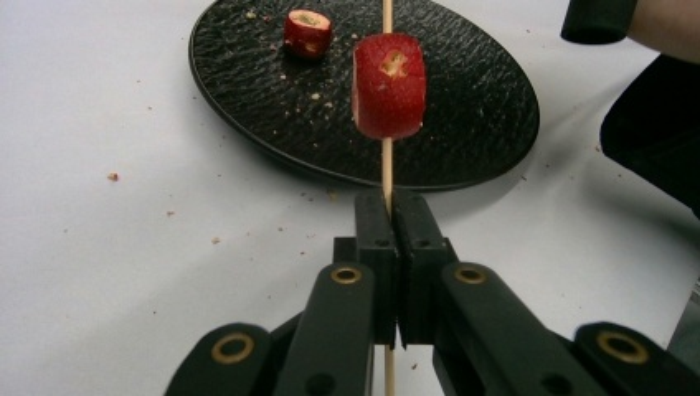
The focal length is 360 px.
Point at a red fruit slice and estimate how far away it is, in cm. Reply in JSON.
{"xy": [307, 25], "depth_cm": 20.9}
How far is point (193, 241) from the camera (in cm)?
14.6
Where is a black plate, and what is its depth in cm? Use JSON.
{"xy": [261, 86], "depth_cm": 19.2}
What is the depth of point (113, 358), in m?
0.116
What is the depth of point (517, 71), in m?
0.240
